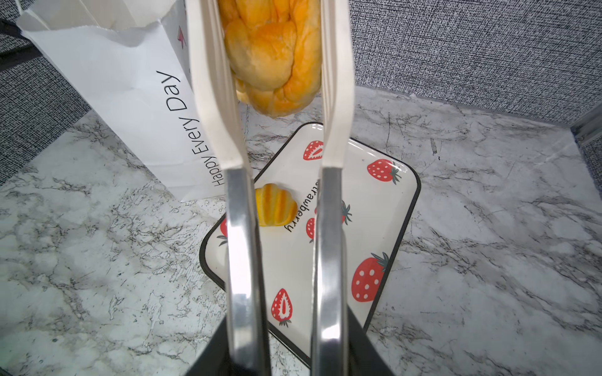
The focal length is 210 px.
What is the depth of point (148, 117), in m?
0.25
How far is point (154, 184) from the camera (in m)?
0.42
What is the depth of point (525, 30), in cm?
41.8
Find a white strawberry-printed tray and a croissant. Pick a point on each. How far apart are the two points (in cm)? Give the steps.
White strawberry-printed tray: pixel (381, 183), depth ≈ 40.7 cm
Croissant: pixel (277, 205), depth ≈ 34.2 cm
Difference across the image ≈ 20.0 cm
Depth difference = 40.7 - 34.2 = 6.5 cm
Straight-line distance = √(difference across the image² + depth difference²) = √(20.0² + 6.5²) = 21.0 cm
